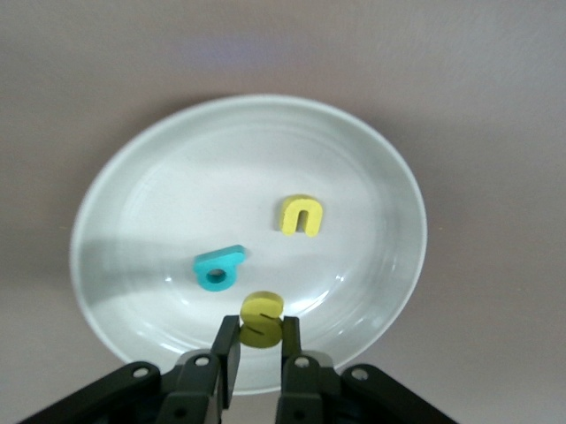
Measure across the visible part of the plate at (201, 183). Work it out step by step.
True size ~ 18.8 cm
Opposite edges: (72, 237), (425, 226)
Size in the image = sqrt((425 - 72)**2 + (237 - 226)**2) = 353 px
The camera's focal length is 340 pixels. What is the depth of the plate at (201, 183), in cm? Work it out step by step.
Depth = focal length * true size / size in the image = 340 * 18.8 / 353 = 18.1 cm
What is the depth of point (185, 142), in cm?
17.0
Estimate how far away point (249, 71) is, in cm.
17.2
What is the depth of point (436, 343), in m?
0.289
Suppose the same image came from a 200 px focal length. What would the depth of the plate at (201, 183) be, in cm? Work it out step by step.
Depth = focal length * true size / size in the image = 200 * 18.8 / 353 = 10.7 cm
